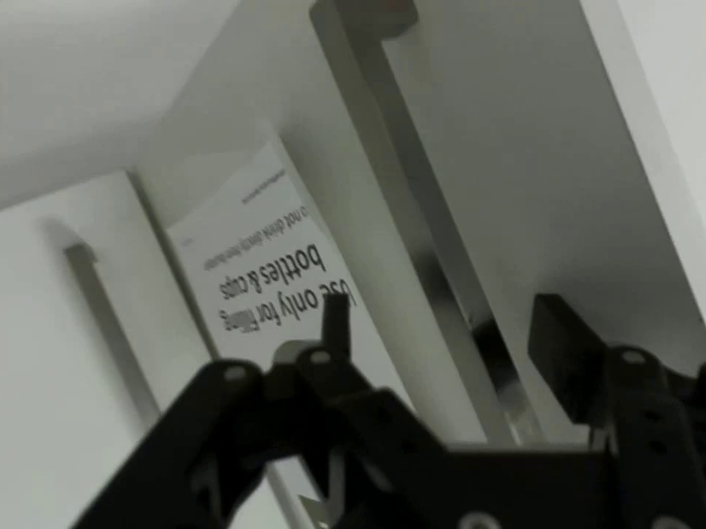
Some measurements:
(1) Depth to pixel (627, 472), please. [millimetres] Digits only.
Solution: 80
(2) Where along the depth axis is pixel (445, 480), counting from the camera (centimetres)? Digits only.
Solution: 7.8
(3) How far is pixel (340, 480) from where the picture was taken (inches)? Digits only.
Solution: 4.1
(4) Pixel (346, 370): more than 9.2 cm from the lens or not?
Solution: yes
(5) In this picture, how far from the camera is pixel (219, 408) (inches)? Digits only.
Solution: 4.1
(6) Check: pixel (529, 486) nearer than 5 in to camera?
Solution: yes
